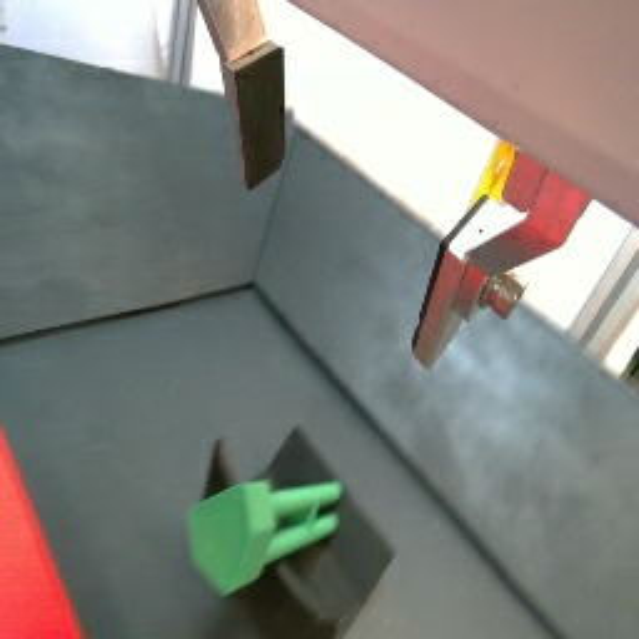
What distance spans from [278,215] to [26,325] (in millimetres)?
339

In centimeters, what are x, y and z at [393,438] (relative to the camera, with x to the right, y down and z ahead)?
(9.3, 10.0, 44.7)

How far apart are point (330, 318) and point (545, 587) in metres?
0.315

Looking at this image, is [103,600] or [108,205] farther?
[108,205]

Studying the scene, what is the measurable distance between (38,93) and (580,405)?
1.994ft

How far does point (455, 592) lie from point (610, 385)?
0.790 ft

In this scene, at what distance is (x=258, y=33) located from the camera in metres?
0.124

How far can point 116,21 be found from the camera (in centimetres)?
87.1

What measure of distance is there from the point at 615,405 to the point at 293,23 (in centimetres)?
68.0

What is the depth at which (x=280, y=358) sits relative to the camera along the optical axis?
488mm

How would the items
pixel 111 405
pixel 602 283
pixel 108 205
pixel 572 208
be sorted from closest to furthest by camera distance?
pixel 572 208
pixel 111 405
pixel 108 205
pixel 602 283

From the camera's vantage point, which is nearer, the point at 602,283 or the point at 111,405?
the point at 111,405

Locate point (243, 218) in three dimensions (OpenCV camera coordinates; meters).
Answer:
(-0.098, -0.111, 0.557)

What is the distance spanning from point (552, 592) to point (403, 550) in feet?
0.487

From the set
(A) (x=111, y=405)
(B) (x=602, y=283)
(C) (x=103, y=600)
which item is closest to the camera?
(C) (x=103, y=600)

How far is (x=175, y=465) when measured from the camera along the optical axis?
338 millimetres

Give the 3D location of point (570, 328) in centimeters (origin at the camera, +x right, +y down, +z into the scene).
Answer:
(33.3, 0.6, 49.9)

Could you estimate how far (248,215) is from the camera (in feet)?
1.847

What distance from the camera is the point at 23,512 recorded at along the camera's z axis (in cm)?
22.3

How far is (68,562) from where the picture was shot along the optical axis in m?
0.261

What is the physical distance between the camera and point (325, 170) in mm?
600

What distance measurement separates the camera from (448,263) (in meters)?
0.110

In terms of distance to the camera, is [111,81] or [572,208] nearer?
[572,208]
